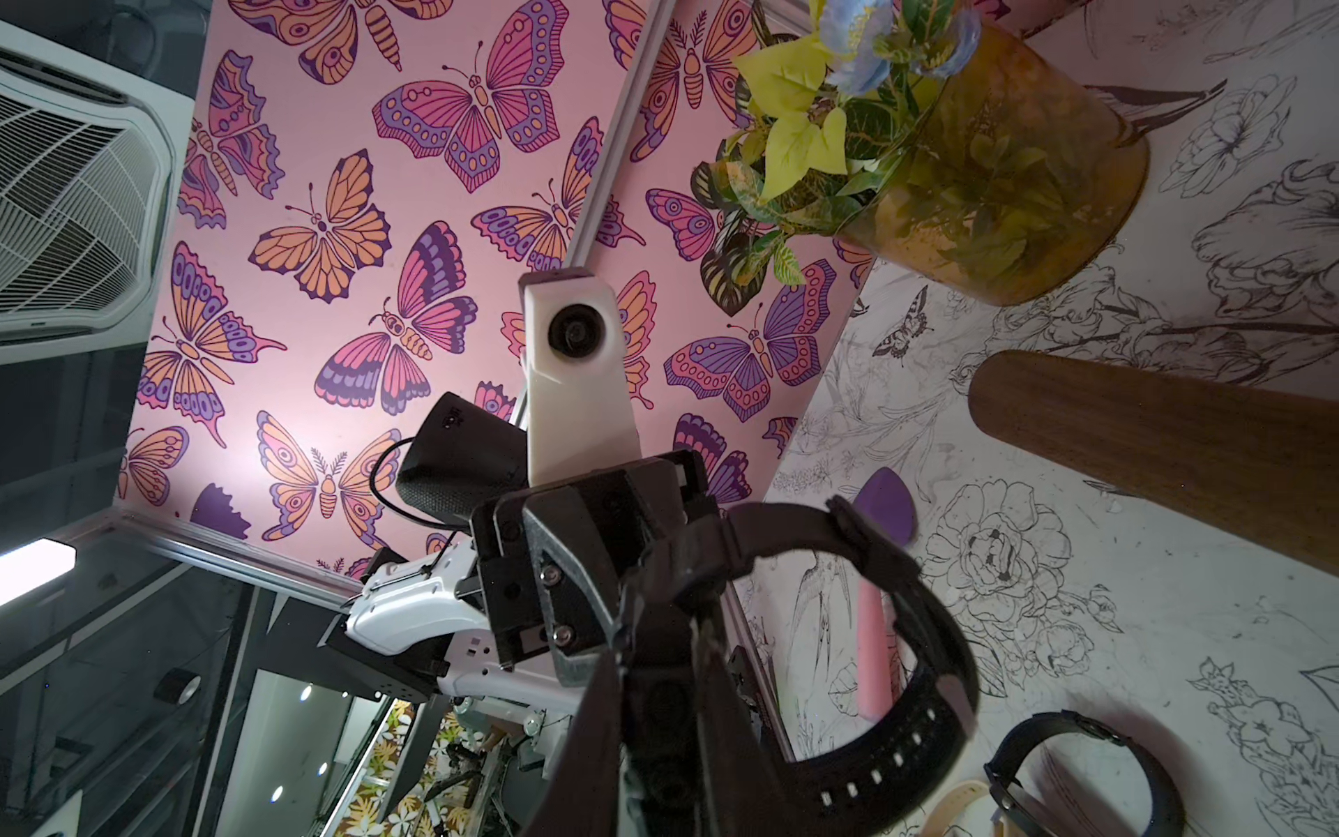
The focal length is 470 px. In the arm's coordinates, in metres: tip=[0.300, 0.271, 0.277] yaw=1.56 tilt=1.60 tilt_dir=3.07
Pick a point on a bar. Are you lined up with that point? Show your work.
Bar: at (1158, 465)
Where the gripper would land, going straight down: (850, 744)
Offset right in the image ≈ 0.073 m
Offset up in the image ≈ 0.100 m
Image right, in the arm's axes = (cos(yaw), sin(yaw)) = (cos(1.56), sin(1.56)) = (0.011, 1.000)
Image up, in the arm's axes = (-sin(yaw), cos(yaw)) = (-1.000, 0.011)
Move = offset right · image right + offset up · image up = 0.073 · (0.011, 1.000) + 0.100 · (-1.000, 0.011) = (-0.099, 0.074) m
New position = tip + move = (0.300, 0.271) + (-0.099, 0.074) = (0.201, 0.345) m
Length of the move = √((-0.099)² + 0.074²) = 0.124 m
Lined up (within 0.02 m)? 0.124 ≥ 0.02, so no
